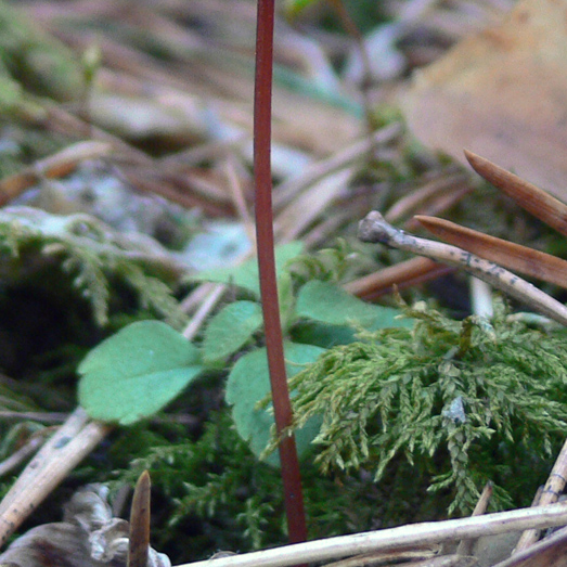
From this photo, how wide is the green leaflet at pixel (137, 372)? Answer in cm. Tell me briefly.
My estimate is 1.0 centimetres.
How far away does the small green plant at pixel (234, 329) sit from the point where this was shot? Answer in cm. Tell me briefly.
Roughly 13.0 centimetres.
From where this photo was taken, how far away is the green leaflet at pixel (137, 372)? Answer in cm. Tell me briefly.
That's 12.8 centimetres.
